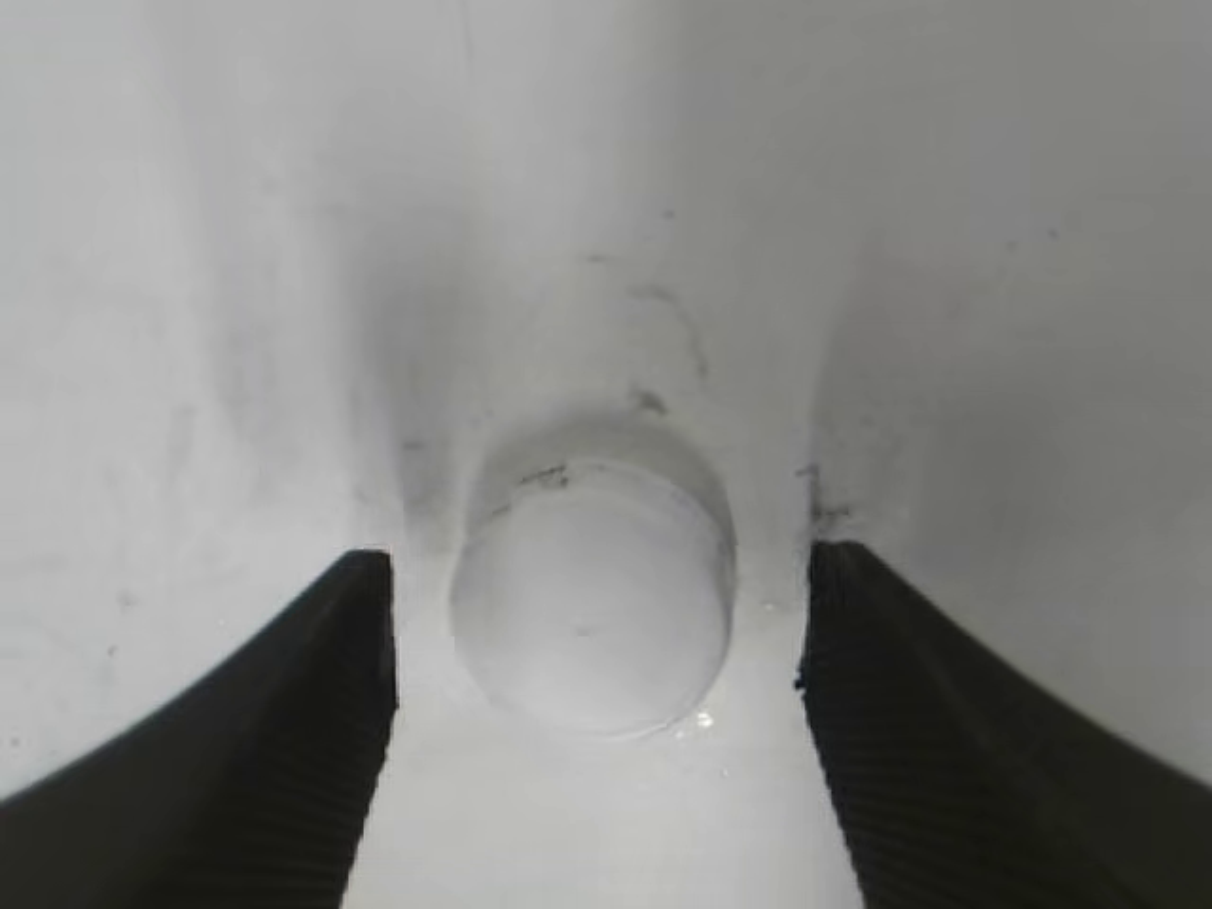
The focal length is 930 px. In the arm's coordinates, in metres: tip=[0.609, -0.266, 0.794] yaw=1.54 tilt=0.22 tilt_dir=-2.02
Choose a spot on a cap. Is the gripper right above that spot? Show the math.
Cap: at (591, 603)
Spot straight below the gripper: (606, 599)
Offset right in the picture ≈ -0.002 m
Offset up in the picture ≈ -0.001 m
Picture right, in the arm's axes = (cos(yaw), sin(yaw)) = (cos(1.54), sin(1.54)) = (0.031, 1.000)
Picture up, in the arm's axes = (-sin(yaw), cos(yaw)) = (-1.000, 0.031)
Move = offset right · picture right + offset up · picture up = -0.002 · (0.031, 1.000) + (-0.001) · (-1.000, 0.031) = (0.001, -0.002) m
Goal = tip + move = (0.609, -0.266) + (0.001, -0.002) = (0.610, -0.268) m
Length of the move = √(0.001² + (-0.002)²) = 0.002 m
Lined up (within 0.02 m)? 0.002 < 0.02, so yes
